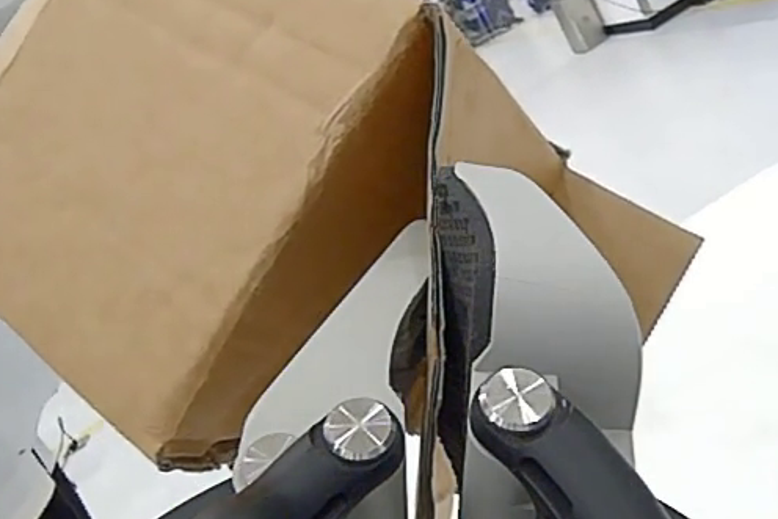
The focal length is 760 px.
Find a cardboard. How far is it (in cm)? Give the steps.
Location: (189, 157)
Endpoints: (75, 387), (415, 0)
Span in pixels = √((415 - 75)² + (387 - 0)²) = 515 px
Physical span ≈ 8.1 cm
Distance = focal length · physical span / span in pixels = 760 · 8.1 / 515 = 12.0 cm
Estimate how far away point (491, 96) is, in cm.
13.7
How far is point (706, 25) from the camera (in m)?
4.117
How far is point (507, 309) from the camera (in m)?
0.097
